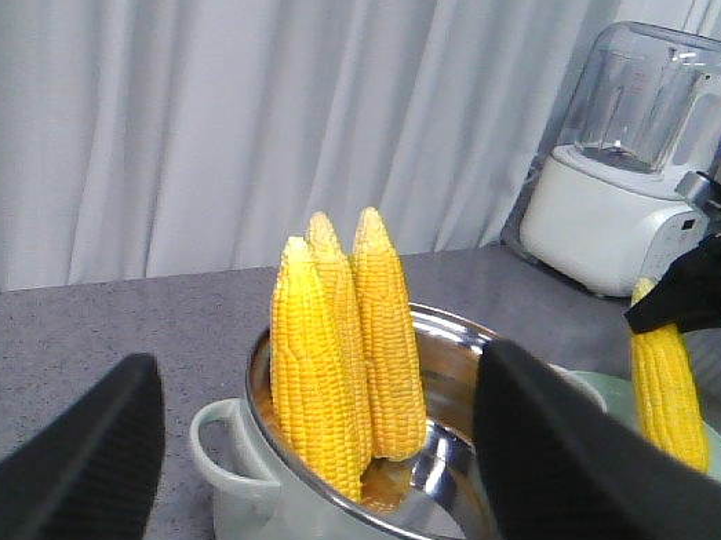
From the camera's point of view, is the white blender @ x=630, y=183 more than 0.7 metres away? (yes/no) yes
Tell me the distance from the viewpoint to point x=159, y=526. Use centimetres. Roughly 47.6 centimetres from the viewpoint.
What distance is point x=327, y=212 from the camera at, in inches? I'd estimate 34.7 inches.
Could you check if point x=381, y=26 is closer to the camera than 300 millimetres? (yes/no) no
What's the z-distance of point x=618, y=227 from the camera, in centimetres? 93.3 centimetres.
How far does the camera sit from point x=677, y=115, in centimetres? It's 94.7 centimetres away.
